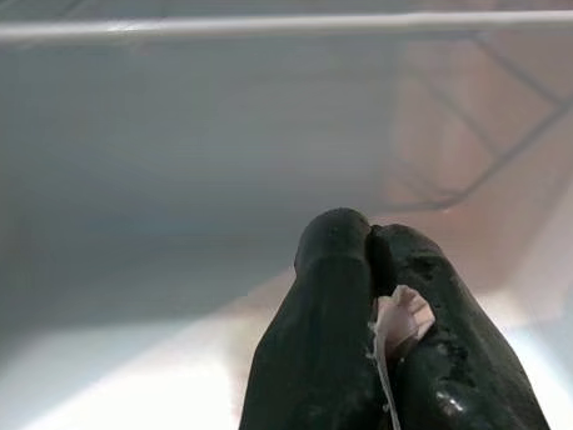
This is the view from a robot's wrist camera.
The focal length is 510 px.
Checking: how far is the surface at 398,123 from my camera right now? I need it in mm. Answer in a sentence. From where the picture was taken, the surface at 398,123 is about 325mm away.
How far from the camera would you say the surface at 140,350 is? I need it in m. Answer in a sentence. The surface at 140,350 appears at a camera distance of 0.289m.
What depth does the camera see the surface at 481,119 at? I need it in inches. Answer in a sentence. The distance between the lens and the surface at 481,119 is 11.5in.
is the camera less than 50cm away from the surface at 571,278 yes
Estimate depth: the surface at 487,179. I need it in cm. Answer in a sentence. Seen from the camera, the surface at 487,179 lies at a depth of 29.3cm.
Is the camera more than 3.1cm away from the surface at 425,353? yes
